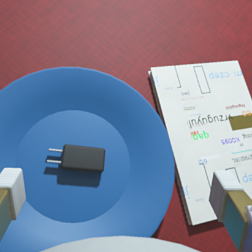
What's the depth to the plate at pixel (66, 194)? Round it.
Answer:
~30 cm
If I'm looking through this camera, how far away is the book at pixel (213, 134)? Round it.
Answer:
~36 cm
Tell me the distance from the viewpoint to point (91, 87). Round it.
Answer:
~34 cm
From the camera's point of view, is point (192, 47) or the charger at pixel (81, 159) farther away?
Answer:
point (192, 47)
